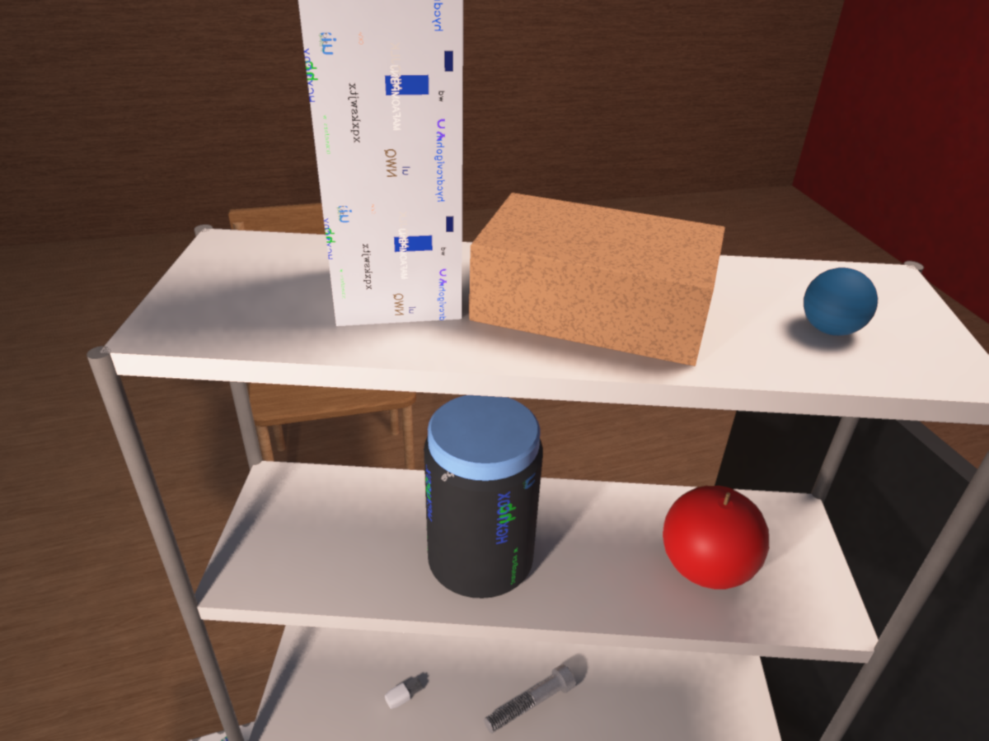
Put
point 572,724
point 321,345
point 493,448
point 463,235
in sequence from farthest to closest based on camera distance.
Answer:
point 463,235 > point 572,724 > point 493,448 > point 321,345

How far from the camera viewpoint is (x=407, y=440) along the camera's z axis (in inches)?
81.09

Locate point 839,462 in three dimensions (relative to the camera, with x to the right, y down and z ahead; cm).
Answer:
(28.9, 7.7, 61.9)

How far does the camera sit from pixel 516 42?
3.561 meters

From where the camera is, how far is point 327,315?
1.446 feet

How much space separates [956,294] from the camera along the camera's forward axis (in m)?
3.383

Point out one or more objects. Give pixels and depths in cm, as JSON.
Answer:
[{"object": "bolt", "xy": [531, 698], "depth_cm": 71.0}, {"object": "ball", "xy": [841, 301], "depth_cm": 41.5}]

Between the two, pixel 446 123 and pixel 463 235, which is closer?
pixel 446 123

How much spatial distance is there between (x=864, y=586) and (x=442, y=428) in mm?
518

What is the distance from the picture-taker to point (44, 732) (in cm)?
169.0

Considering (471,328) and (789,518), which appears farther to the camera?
(789,518)

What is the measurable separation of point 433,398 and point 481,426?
2.216 metres

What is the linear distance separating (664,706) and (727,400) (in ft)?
1.495

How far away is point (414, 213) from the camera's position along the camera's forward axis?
1.301 feet

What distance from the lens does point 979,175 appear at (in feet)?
10.473

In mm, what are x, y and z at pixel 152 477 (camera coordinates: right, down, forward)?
(-213, 66, 460)

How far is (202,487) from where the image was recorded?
2315mm

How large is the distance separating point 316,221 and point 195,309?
1.662 meters
